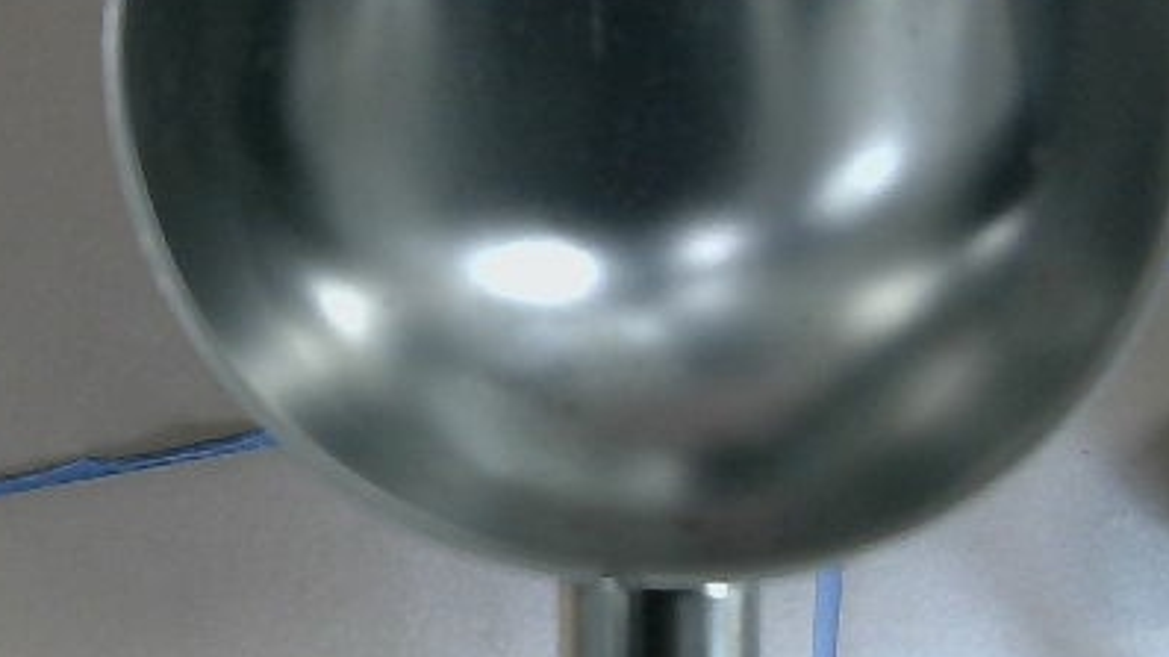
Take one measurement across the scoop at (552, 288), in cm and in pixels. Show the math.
Physical size ≈ 9.5 cm
Edge pixels: (169, 288), (1141, 288)
Size in the image = 1141 - 169 = 972 px
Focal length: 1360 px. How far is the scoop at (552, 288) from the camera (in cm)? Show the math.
Depth = focal length × physical size / size in the image = 1360 × 9.5 / 972 = 13.3 cm
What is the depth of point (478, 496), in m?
0.121
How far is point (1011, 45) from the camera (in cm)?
13.5
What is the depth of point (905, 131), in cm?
13.3
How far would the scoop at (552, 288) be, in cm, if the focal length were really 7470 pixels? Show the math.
Depth = focal length × physical size / size in the image = 7470 × 9.5 / 972 = 73.0 cm
